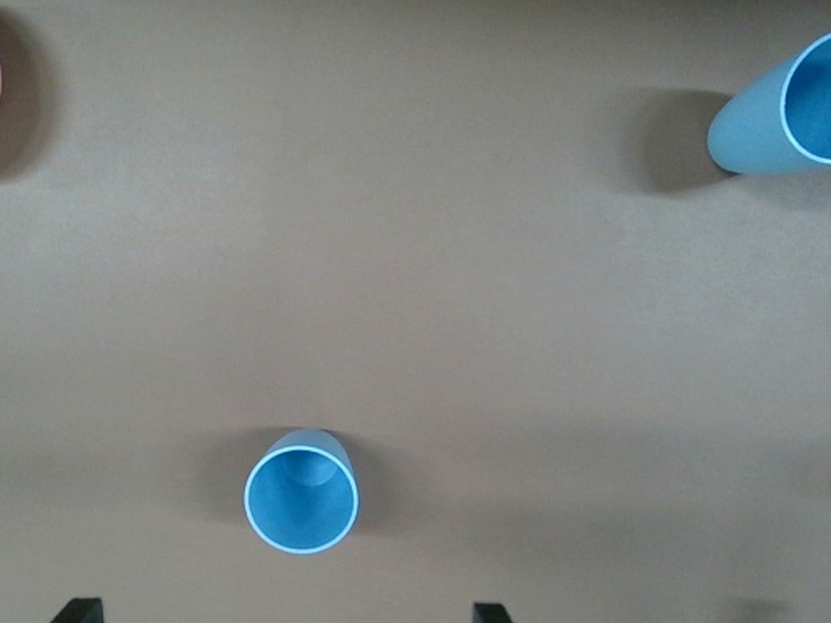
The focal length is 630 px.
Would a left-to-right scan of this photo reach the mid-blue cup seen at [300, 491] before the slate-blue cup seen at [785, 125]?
yes
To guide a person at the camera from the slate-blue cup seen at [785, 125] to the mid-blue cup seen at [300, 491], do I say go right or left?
left
